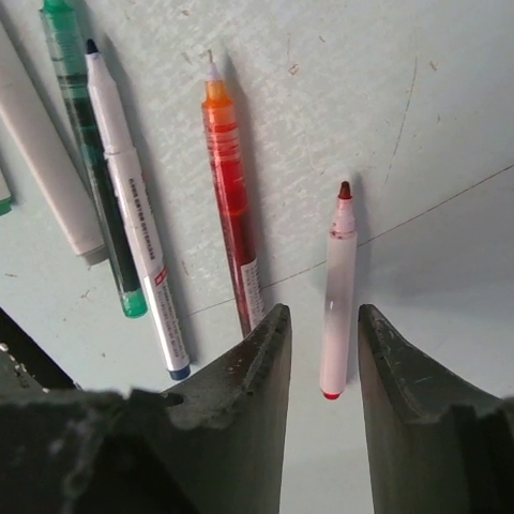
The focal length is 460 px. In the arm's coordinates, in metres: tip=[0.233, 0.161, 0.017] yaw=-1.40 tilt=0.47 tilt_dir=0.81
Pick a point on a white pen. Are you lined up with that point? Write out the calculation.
White pen: pixel (342, 236)
Spot straight below the gripper: (329, 300)
Gap right in the picture ≈ 0.005 m
Gap up in the picture ≈ 0.025 m
Picture right, in the arm's axes = (cos(yaw), sin(yaw)) = (cos(-1.40), sin(-1.40)) = (0.170, -0.985)
Picture up, in the arm's axes = (-sin(yaw), cos(yaw)) = (0.985, 0.170)
Move = gap right × picture right + gap up × picture up = 0.005 × (0.170, -0.985) + 0.025 × (0.985, 0.170) = (0.025, -0.001) m
New position = tip + move = (0.233, 0.161) + (0.025, -0.001) = (0.258, 0.160) m
Length of the move = √(0.025² + (-0.001)²) = 0.025 m
Lined up (within 0.02 m)? 0.025 ≥ 0.02, so no
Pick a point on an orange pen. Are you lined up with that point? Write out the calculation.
Orange pen: pixel (222, 133)
Spot straight below the gripper: (329, 300)
Gap right in the picture ≈ -0.030 m
Gap up in the picture ≈ 0.055 m
Picture right, in the arm's axes = (cos(yaw), sin(yaw)) = (cos(-1.40), sin(-1.40)) = (0.170, -0.985)
Picture up, in the arm's axes = (-sin(yaw), cos(yaw)) = (0.985, 0.170)
Move = gap right × picture right + gap up × picture up = -0.030 × (0.170, -0.985) + 0.055 × (0.985, 0.170) = (0.049, 0.039) m
New position = tip + move = (0.233, 0.161) + (0.049, 0.039) = (0.282, 0.200) m
Length of the move = √(0.049² + 0.039²) = 0.063 m
Lined up (within 0.02 m)? 0.063 ≥ 0.02, so no
